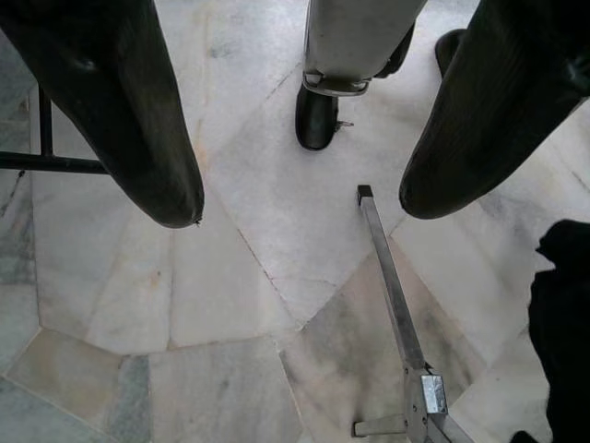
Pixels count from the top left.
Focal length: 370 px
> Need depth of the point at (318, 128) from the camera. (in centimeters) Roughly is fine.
~60 centimeters.
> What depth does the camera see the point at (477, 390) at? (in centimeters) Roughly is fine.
~68 centimeters.
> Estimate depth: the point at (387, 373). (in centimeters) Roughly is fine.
~67 centimeters.
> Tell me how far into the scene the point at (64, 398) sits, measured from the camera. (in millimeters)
~659 millimeters.
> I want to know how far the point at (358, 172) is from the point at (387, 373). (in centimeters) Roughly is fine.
~37 centimeters.
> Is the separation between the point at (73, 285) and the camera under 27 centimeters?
No.
